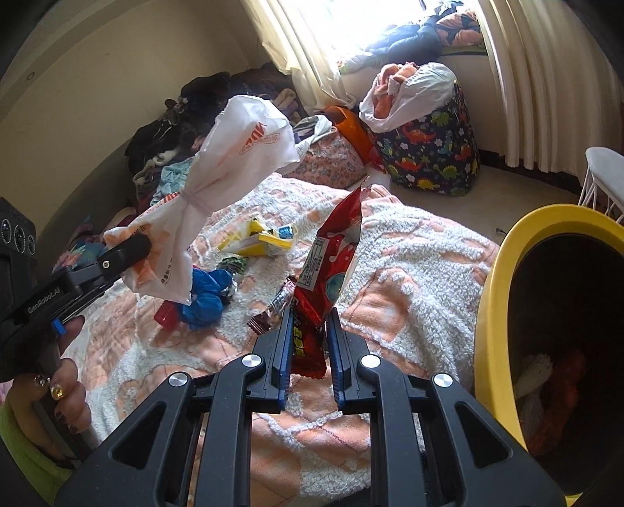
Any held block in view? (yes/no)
no
Give a pixel on a red wrapper, and its distance along the optical axis in centimeters.
(332, 268), 11.8 centimetres
At which pixel can you see a yellow bin, and how far away, in centimeters?
(503, 257), 12.9 centimetres
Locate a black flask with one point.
not in this picture
